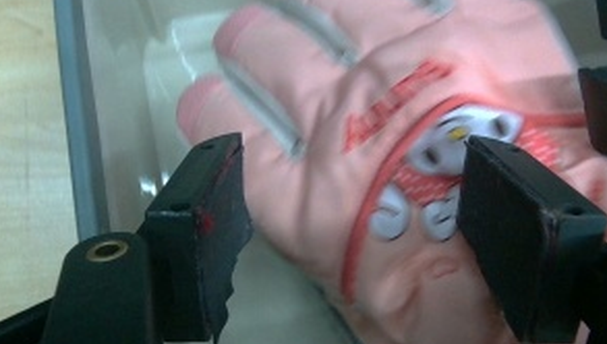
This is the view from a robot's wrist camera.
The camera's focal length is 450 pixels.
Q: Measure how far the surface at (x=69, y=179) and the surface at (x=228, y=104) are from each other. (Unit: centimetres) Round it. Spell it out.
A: Eleven centimetres
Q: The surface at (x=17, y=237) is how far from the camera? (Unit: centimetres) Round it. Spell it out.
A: Nineteen centimetres
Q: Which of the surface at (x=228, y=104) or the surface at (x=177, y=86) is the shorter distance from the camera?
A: The surface at (x=228, y=104)
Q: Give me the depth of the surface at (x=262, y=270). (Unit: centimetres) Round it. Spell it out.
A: Nineteen centimetres
